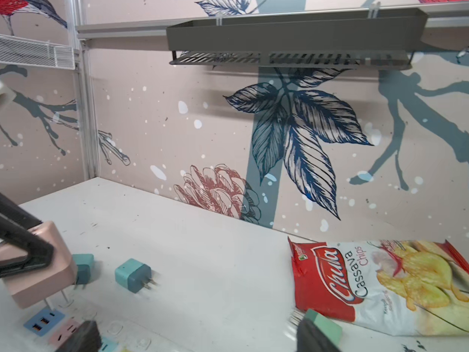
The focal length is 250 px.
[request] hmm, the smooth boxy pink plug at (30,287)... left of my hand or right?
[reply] left
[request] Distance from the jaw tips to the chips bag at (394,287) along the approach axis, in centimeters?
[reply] 20.3 cm
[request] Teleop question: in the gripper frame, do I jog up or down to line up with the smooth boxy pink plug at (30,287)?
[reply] down
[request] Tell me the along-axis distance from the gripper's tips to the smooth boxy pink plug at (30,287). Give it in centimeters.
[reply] 6.8 cm
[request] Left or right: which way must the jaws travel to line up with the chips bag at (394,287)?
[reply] right
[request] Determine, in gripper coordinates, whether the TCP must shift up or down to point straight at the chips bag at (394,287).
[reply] down
